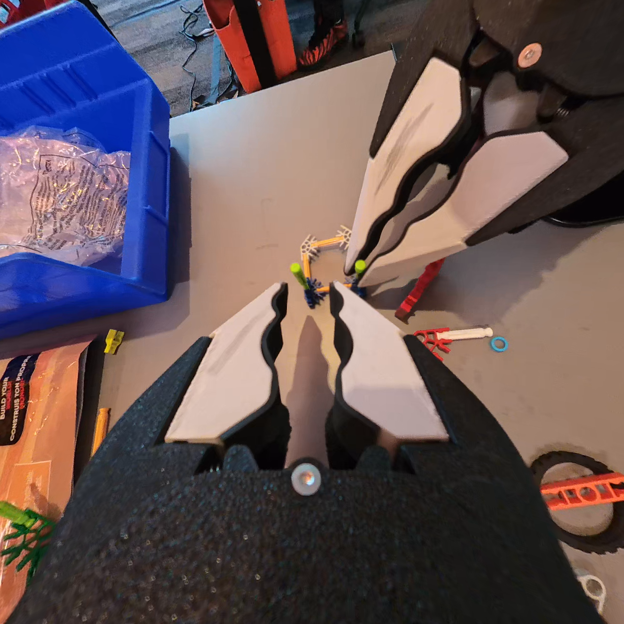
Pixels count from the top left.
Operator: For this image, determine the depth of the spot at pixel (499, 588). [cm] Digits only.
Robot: 4
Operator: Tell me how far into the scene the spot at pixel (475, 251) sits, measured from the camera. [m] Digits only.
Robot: 0.19
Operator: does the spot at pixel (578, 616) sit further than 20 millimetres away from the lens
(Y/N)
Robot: Y
